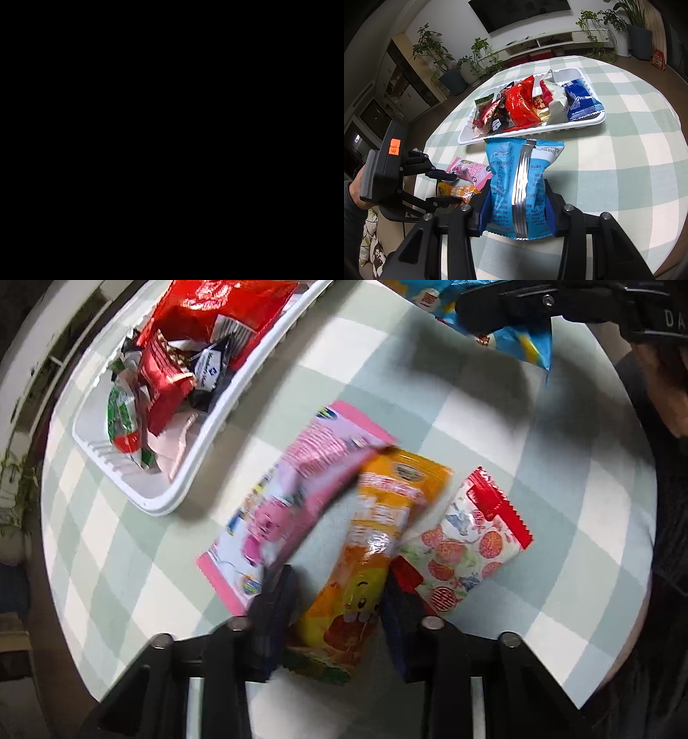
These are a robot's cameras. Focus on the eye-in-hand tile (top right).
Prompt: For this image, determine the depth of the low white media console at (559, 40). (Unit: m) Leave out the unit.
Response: 1.336

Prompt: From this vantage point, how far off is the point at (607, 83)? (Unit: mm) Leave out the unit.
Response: 217

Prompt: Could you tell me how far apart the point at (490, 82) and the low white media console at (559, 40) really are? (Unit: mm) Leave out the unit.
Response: 1716

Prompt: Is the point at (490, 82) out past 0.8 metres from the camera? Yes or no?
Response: No.

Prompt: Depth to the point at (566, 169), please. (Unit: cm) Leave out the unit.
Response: 15.8

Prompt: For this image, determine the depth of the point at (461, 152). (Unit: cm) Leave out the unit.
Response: 27.7

